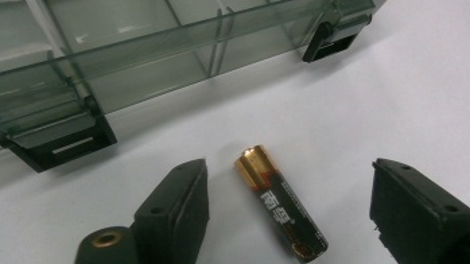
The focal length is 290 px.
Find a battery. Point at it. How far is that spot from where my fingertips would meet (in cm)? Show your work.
Where the fingertips would meet: pixel (287, 181), depth ~ 11.4 cm
Battery: pixel (257, 169), depth ~ 11.4 cm
Forward = object depth - fingertip depth = 11.4 - 11.4 = 0.0 cm
Right of the fingertips ~ -1.2 cm
Down from the fingertips ~ -0.5 cm
Straight-line distance = sqrt(forward**2 + right**2 + down**2) = sqrt(0.0**2 + (-1.2)**2 + (-0.5)**2) = 1.3 cm
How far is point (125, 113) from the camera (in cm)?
11.6
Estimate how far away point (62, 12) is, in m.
0.117
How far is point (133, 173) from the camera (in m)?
0.112
